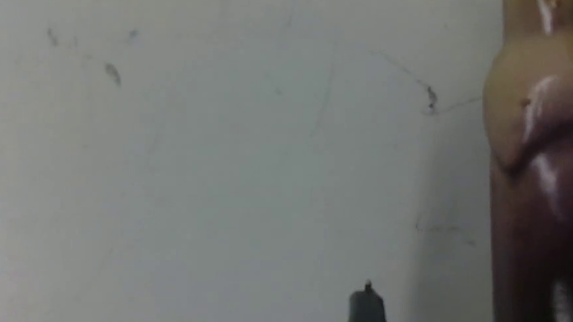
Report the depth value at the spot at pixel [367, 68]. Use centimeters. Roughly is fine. 14 centimetres
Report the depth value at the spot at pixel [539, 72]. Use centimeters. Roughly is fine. 12 centimetres
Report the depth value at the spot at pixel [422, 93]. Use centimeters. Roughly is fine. 14 centimetres
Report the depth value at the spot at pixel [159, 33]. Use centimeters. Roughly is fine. 13 centimetres
